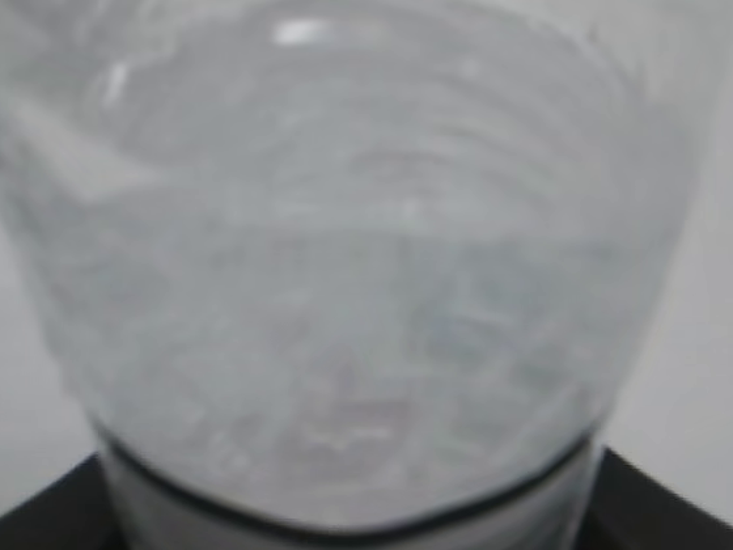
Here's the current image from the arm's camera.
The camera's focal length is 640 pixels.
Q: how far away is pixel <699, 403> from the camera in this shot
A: ~383 mm.
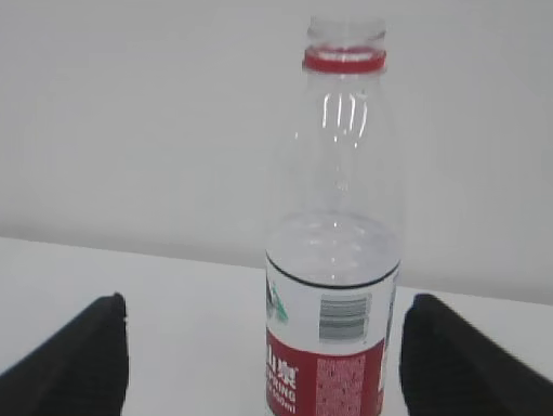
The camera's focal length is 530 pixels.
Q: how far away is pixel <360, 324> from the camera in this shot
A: ~234 mm.
